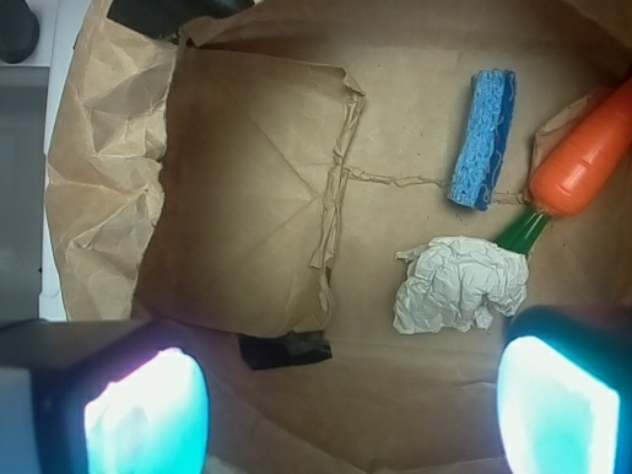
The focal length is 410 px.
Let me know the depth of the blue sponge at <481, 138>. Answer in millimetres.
approximately 191 millimetres
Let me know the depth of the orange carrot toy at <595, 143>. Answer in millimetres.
approximately 187 millimetres
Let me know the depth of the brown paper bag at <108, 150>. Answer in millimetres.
approximately 118 millimetres
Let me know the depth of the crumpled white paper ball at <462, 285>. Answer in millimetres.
approximately 180 millimetres
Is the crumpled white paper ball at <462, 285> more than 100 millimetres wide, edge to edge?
no
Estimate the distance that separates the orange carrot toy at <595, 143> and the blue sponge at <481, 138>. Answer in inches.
approximately 2.2 inches
